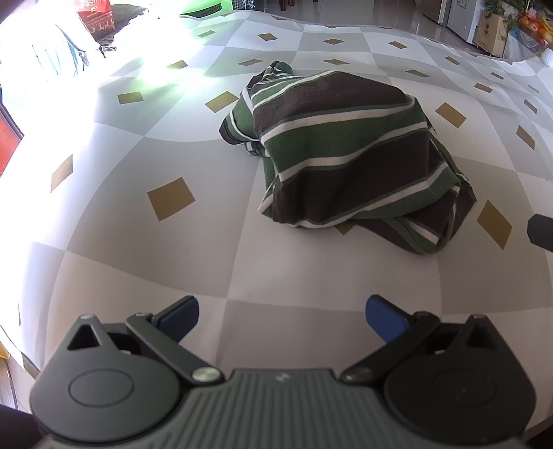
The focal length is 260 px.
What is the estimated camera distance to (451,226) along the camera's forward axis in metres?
0.186

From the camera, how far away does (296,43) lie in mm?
512

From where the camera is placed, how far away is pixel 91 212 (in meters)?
0.208

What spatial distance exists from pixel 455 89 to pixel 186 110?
474mm

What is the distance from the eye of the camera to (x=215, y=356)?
0.561 feet

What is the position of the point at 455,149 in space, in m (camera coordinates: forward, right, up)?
(0.254, 0.215, 0.112)

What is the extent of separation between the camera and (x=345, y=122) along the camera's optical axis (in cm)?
14.8

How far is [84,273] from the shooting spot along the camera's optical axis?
0.179 m

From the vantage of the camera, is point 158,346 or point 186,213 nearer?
point 158,346

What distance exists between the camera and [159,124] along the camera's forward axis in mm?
313

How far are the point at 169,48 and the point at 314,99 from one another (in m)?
0.620

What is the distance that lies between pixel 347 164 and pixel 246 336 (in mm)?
140

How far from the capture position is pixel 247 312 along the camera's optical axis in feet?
0.608

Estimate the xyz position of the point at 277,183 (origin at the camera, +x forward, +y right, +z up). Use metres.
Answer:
(0.167, -0.003, 0.036)

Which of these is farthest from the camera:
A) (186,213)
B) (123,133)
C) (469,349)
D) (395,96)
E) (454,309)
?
(123,133)

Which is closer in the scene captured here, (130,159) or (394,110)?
(394,110)

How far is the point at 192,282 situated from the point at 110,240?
9.3 cm

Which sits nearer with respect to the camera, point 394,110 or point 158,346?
point 158,346

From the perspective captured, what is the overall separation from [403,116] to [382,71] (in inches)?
11.95

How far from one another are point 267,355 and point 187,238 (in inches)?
4.82

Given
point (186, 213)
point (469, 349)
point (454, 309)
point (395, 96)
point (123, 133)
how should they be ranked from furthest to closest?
point (123, 133)
point (186, 213)
point (454, 309)
point (395, 96)
point (469, 349)

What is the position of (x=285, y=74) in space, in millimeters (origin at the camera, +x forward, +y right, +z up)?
(311, 5, 232)

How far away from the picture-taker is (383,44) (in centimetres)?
47.5
